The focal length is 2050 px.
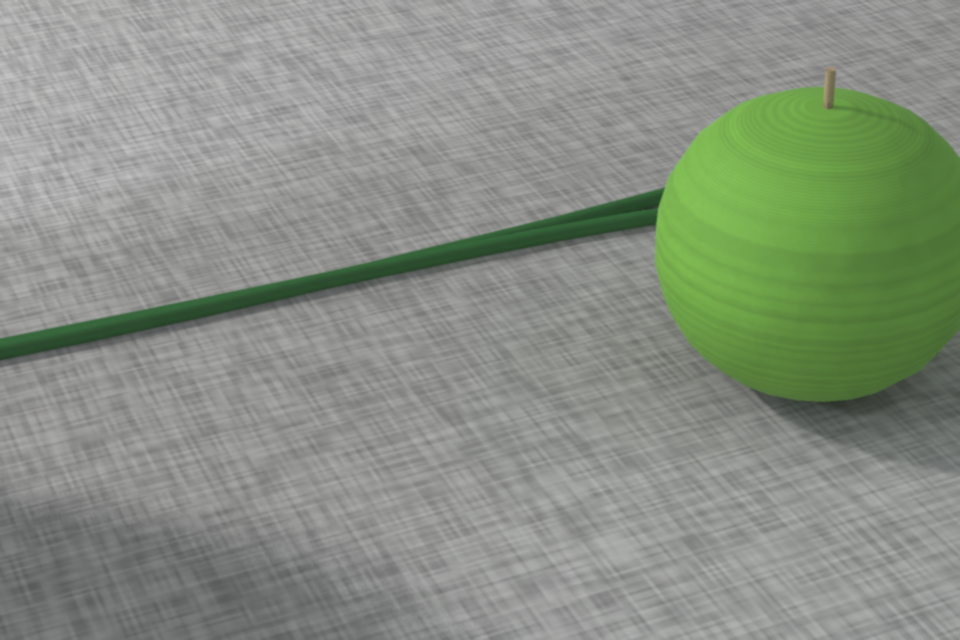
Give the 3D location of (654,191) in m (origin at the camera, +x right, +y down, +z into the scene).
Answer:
(0.053, -0.039, 0.623)

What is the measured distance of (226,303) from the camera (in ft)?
1.873

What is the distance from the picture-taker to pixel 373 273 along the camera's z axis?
1.921ft

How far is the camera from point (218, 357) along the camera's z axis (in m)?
0.553

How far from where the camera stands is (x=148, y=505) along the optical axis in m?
0.495

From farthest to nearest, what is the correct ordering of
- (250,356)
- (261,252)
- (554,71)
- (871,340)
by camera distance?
(554,71)
(261,252)
(250,356)
(871,340)

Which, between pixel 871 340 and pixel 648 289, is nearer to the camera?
pixel 871 340

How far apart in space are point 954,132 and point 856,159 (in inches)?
7.49

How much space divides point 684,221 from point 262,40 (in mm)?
281

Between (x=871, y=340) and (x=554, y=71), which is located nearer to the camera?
(x=871, y=340)

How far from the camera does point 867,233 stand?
483mm

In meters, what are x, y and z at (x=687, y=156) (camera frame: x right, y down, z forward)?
(0.052, -0.041, 0.515)

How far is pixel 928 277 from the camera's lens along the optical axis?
1.606 ft

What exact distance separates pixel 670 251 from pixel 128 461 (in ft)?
0.476

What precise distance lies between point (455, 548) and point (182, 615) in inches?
2.57

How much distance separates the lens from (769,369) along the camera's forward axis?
0.502 meters

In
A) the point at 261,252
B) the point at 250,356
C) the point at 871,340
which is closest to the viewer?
the point at 871,340

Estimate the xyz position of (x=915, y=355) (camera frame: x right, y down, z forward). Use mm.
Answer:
(107, 9, 501)

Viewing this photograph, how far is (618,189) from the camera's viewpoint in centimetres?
63.5

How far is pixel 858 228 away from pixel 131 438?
0.189 meters

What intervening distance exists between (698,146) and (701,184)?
16mm

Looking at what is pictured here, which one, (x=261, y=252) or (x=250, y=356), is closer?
(x=250, y=356)

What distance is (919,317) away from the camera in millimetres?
493
